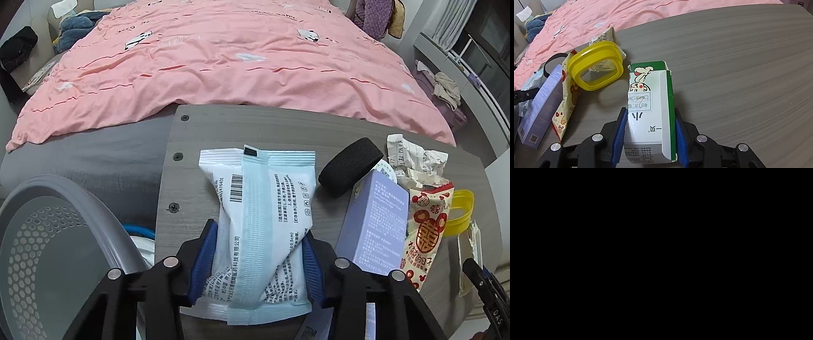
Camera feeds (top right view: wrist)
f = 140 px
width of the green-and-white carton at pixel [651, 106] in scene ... 3.6 centimeters
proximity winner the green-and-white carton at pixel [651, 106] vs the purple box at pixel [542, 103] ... the green-and-white carton
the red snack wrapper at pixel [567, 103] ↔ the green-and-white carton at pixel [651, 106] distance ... 11.8 centimeters
